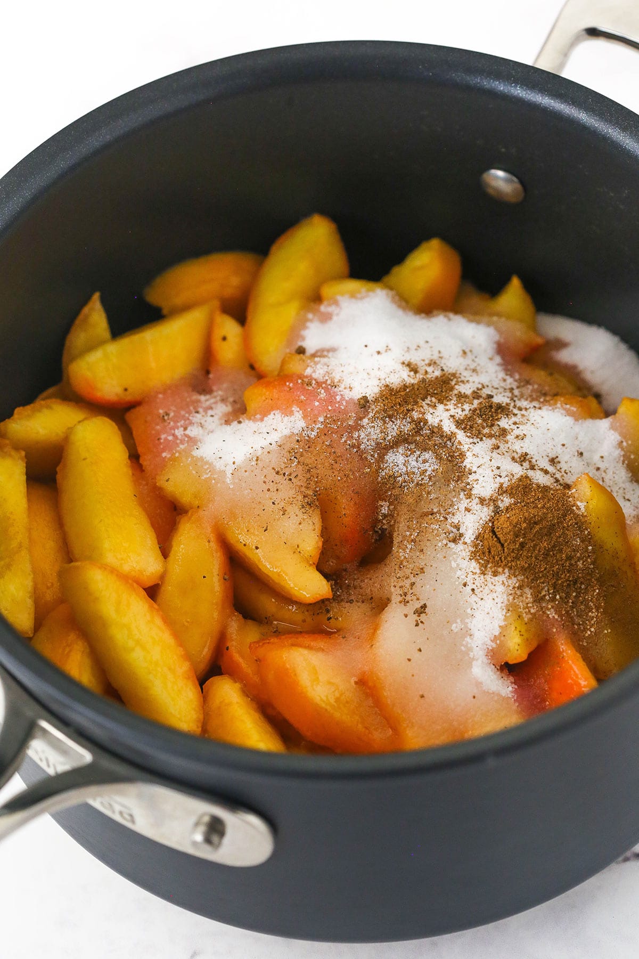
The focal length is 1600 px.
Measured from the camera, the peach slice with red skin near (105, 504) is 52.1 cm away.
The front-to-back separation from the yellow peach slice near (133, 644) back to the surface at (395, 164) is 12.1 cm.
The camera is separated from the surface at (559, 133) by 56.3 cm.
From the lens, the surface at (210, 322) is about 58.9 cm away.
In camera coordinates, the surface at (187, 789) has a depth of 41.7 cm.
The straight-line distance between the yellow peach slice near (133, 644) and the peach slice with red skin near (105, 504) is 6.1 cm.
